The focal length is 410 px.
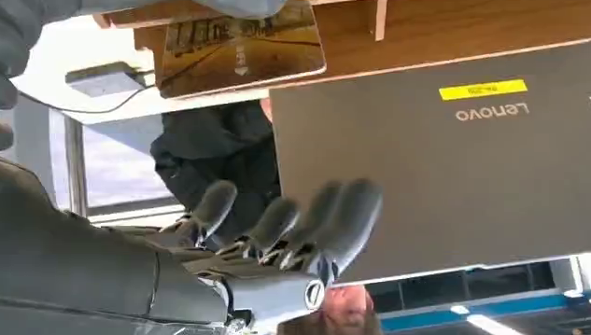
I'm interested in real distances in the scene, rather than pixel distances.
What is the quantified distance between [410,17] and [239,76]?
8.9cm

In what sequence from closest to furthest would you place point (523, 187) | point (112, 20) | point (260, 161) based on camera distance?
point (112, 20)
point (523, 187)
point (260, 161)

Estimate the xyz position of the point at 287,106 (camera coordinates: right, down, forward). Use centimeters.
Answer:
(-0.7, -5.0, 33.2)

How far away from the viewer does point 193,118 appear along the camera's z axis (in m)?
0.871

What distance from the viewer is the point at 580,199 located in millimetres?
284

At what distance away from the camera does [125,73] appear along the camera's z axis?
49.9 centimetres

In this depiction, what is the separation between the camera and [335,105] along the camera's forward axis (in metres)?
0.331

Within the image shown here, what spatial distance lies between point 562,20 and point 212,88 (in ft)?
0.482

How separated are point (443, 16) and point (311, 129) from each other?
0.529 feet

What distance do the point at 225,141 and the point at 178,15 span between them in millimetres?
734

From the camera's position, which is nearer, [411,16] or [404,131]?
[411,16]

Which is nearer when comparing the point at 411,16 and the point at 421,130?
the point at 411,16

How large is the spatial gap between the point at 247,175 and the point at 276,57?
770mm

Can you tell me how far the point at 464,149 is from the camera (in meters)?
0.307

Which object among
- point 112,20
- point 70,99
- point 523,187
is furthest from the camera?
point 70,99

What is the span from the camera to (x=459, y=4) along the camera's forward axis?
17.3 centimetres

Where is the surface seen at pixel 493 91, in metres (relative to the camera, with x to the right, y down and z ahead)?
(0.161, -0.062, 0.331)

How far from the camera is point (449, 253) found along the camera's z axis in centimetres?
27.0

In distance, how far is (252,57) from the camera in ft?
0.425

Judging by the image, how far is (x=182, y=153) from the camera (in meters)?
0.887

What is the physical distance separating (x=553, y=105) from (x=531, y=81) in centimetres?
2.7

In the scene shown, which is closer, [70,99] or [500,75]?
[500,75]

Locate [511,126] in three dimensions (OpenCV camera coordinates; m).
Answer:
(0.167, -0.032, 0.315)
